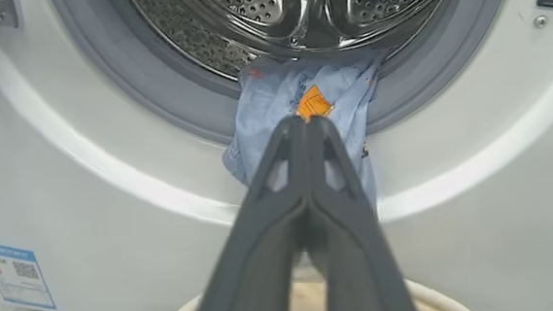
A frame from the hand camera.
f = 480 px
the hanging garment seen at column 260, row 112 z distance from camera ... 15.9in
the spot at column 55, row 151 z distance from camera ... 17.1in
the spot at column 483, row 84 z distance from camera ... 13.4in
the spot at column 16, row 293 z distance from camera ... 24.3in
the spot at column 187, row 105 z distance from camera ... 16.3in
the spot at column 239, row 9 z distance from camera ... 26.2in
